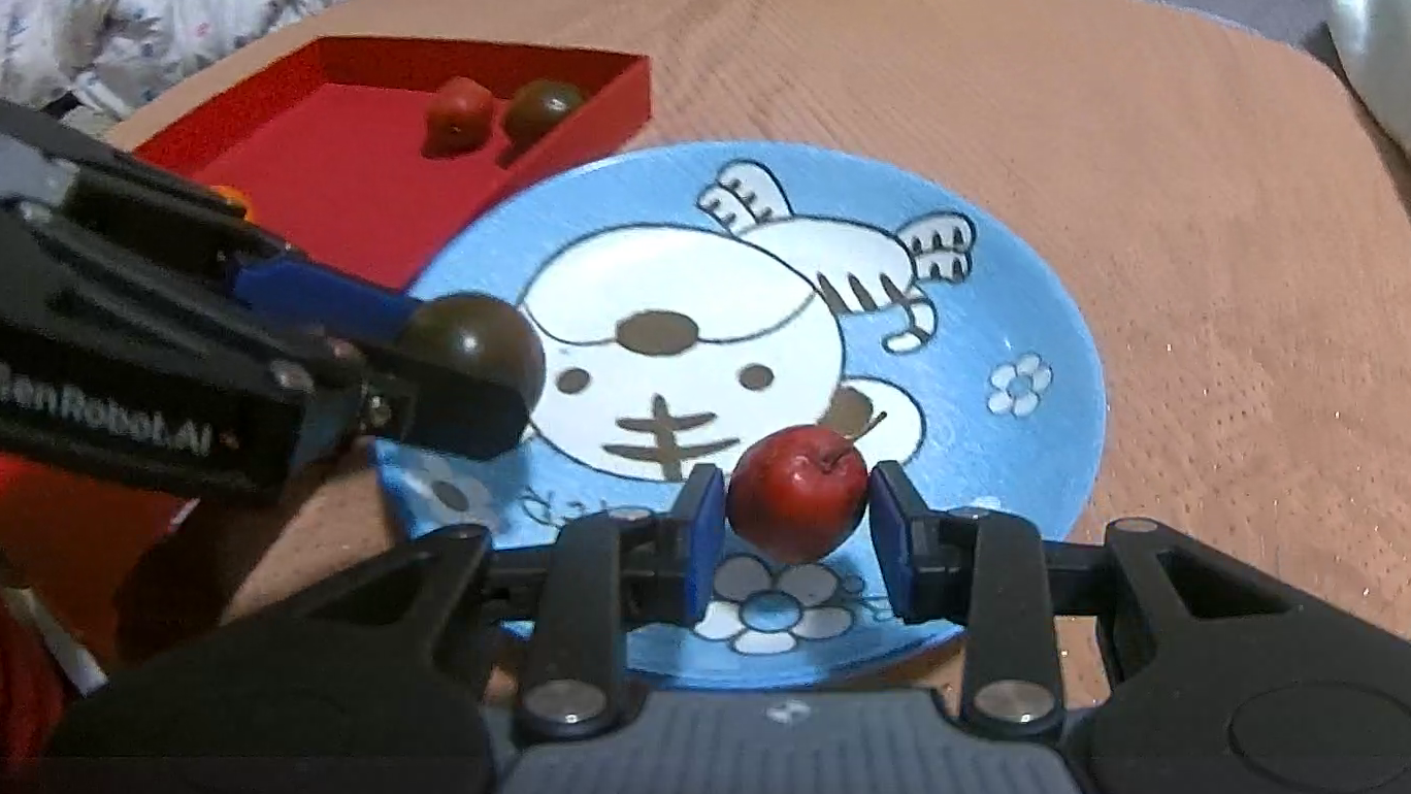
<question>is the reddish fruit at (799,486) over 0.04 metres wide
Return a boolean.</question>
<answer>False</answer>
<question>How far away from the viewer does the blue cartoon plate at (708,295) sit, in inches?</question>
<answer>10.2 inches.</answer>
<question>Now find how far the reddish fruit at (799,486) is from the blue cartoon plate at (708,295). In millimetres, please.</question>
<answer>131 millimetres.</answer>
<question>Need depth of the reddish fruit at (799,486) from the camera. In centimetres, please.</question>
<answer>13.7 centimetres.</answer>
